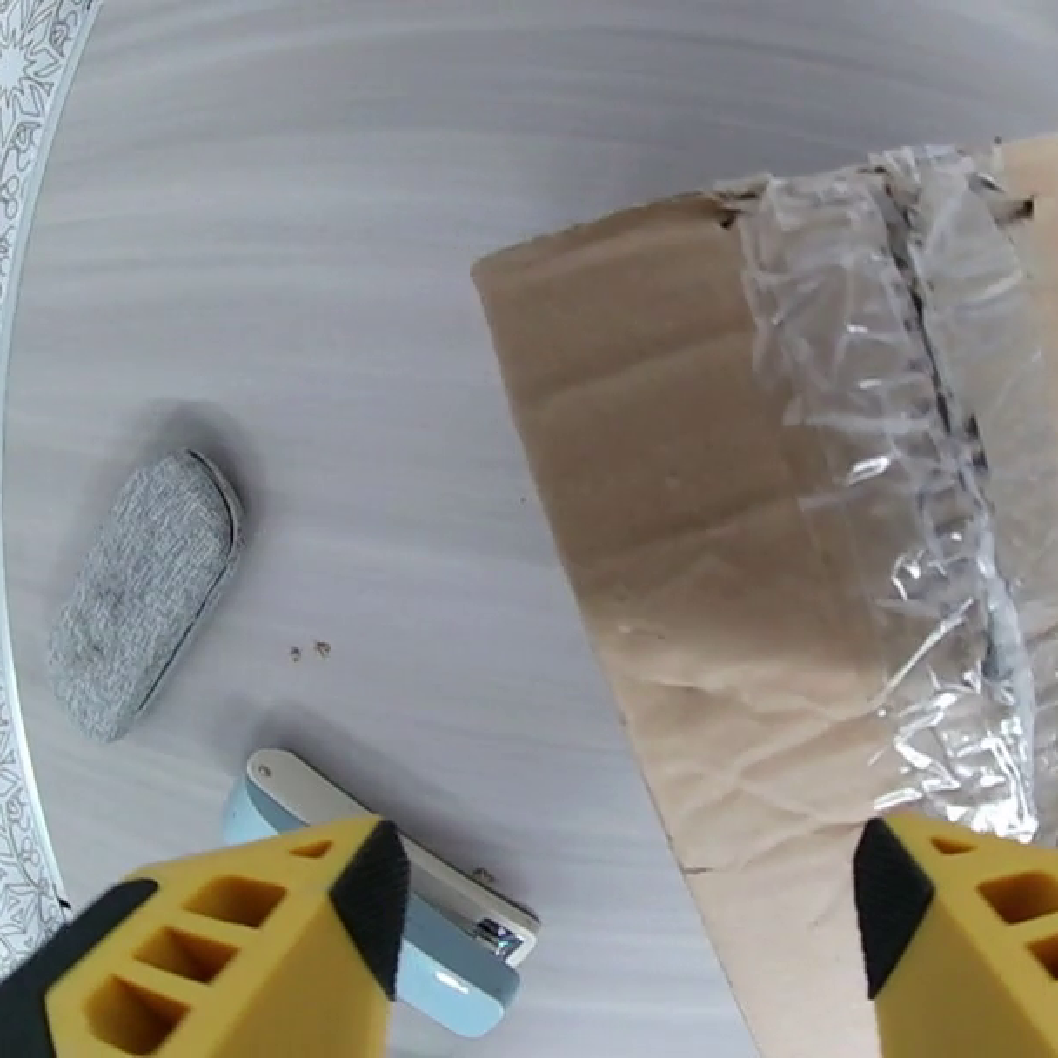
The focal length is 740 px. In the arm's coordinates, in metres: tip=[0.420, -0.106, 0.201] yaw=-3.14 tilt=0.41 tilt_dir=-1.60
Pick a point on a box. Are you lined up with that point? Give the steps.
Box: at (719, 526)
Going straight down, the gripper lands at: (634, 776)
Gap right in the picture ≈ 0.013 m
Gap up in the picture ≈ 0.044 m
Picture right, in the arm's axes = (cos(yaw), sin(yaw)) = (cos(-3.14), sin(-3.14)) = (-1.000, -0.002)
Picture up, in the arm's axes = (-sin(yaw), cos(yaw)) = (0.002, -1.000)
Move = gap right × picture right + gap up × picture up = 0.013 × (-1.000, -0.002) + 0.044 × (0.002, -1.000) = (-0.013, -0.044) m
Target = tip + move = (0.420, -0.106) + (-0.013, -0.044) = (0.407, -0.150) m
Distance to move = √((-0.013)² + (-0.044)²) = 0.046 m
Lined up (within 0.02 m)? 0.046 ≥ 0.02, so no
